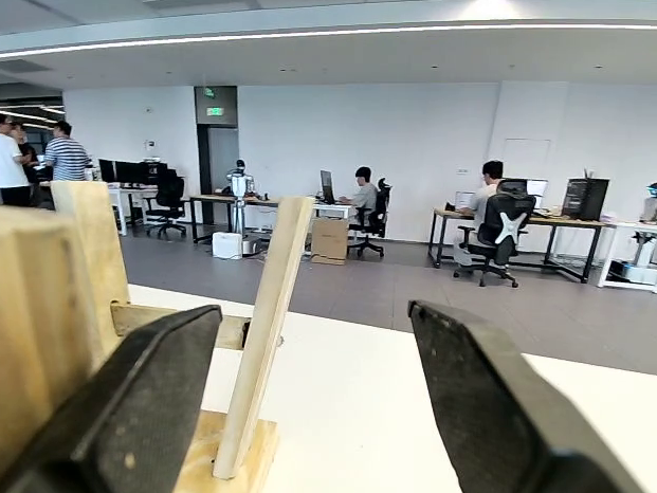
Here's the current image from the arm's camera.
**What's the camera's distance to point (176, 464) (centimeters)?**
Relative to the camera, point (176, 464) sits at a depth of 6.7cm.

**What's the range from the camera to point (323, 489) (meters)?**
Relative to the camera, point (323, 489) sits at a depth of 0.227m.

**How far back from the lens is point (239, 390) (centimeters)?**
From where the picture was taken, point (239, 390) is about 20.4cm away.

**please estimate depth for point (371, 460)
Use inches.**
The depth of point (371, 460) is 10.0in.

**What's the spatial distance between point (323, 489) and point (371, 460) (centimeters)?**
The segment joining point (323, 489) and point (371, 460) has a length of 4.9cm.

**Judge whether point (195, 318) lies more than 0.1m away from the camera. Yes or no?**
no

